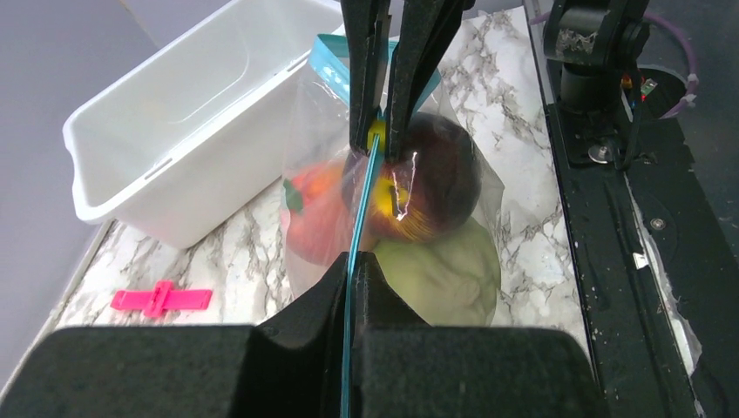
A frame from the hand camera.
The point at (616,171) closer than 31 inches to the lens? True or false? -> true
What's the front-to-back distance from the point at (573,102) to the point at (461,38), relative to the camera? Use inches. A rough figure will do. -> 7 inches
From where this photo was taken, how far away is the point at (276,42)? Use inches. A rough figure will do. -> 28 inches
